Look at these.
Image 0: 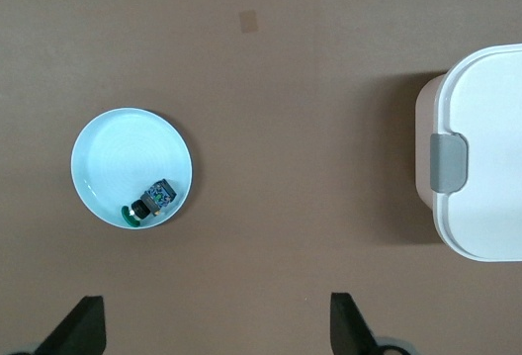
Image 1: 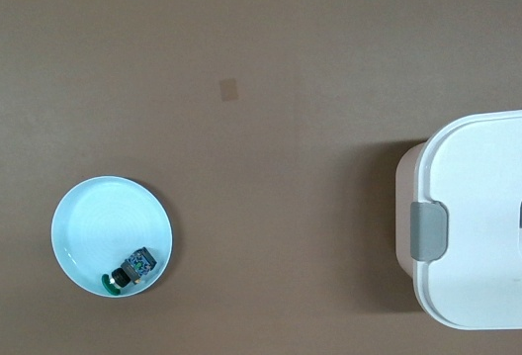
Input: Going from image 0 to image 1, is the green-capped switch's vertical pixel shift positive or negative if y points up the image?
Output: Negative.
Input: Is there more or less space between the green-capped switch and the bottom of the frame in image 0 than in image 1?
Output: More.
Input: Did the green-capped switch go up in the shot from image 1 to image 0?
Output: Yes.
